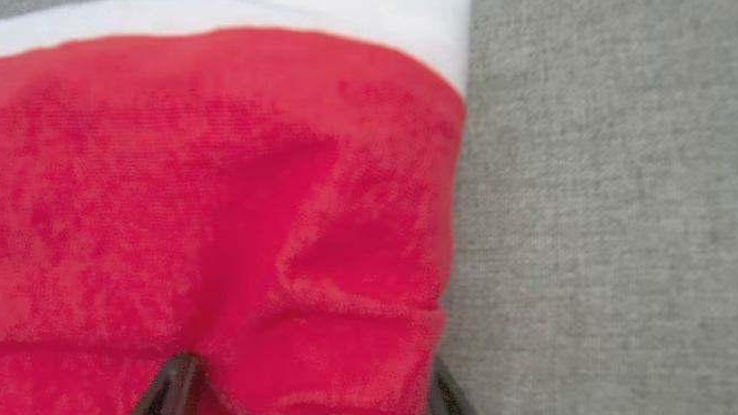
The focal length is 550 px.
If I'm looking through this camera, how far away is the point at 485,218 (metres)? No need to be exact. 0.11 m
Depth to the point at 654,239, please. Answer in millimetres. 103 mm
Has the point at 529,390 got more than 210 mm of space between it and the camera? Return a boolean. False
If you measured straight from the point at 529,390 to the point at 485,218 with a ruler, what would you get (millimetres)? 35 mm
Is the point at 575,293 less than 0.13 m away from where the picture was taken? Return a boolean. True
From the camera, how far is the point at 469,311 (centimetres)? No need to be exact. 11 cm
